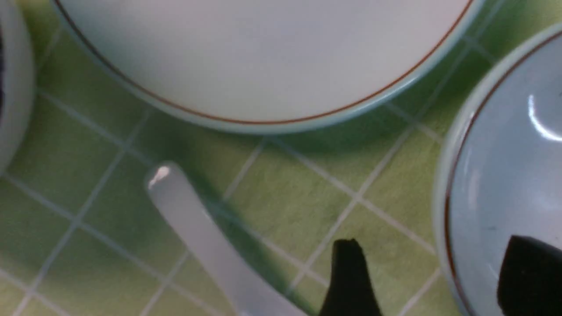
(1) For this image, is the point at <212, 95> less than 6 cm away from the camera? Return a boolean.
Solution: False
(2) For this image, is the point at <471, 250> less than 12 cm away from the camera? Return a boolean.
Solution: False
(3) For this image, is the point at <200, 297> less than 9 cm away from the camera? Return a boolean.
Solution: False
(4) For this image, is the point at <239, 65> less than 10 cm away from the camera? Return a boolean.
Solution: False
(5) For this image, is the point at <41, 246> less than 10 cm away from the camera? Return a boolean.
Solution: False
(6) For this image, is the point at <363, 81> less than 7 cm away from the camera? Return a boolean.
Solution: False
